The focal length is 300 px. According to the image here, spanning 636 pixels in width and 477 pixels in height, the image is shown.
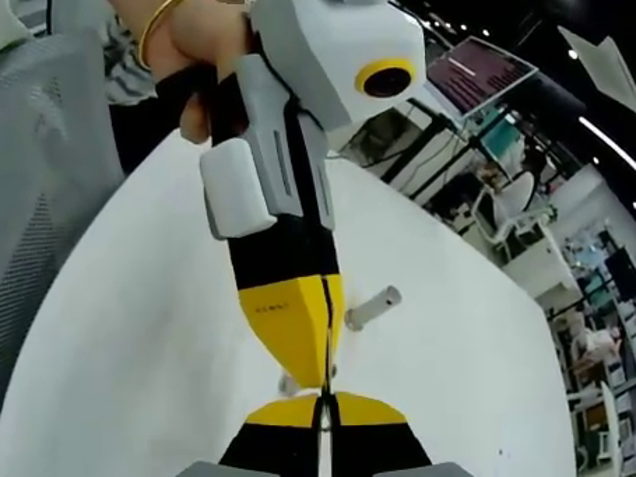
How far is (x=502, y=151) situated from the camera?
150.4 centimetres

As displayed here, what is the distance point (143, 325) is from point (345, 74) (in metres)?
0.209

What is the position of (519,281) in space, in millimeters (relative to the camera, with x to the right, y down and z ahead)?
(2292, 444, 2794)

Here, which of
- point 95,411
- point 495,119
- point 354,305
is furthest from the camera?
point 495,119

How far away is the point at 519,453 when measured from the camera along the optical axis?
320 millimetres

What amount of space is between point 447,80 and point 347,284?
0.618 metres

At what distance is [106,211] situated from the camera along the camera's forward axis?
0.724 ft

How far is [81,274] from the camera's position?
0.178 m

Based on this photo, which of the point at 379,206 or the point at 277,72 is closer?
the point at 277,72

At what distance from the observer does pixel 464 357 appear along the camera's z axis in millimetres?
386

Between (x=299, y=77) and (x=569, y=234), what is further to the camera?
(x=569, y=234)

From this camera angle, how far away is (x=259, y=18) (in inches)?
3.73

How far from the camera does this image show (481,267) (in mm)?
624

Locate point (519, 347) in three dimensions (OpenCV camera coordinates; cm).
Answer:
(46.0, 23.7, 52.8)

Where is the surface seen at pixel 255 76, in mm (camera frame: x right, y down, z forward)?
(-22, -59, 94)

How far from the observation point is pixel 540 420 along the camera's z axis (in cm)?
41.9

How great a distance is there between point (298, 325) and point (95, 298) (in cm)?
18.1

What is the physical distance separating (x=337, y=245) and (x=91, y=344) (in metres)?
0.291

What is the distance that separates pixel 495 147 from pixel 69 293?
1.959 metres

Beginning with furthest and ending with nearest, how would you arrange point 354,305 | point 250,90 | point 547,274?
point 547,274 → point 354,305 → point 250,90

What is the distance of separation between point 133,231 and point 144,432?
0.168m

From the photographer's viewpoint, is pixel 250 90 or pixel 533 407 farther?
pixel 533 407

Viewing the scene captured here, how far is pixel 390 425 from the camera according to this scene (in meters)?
0.074
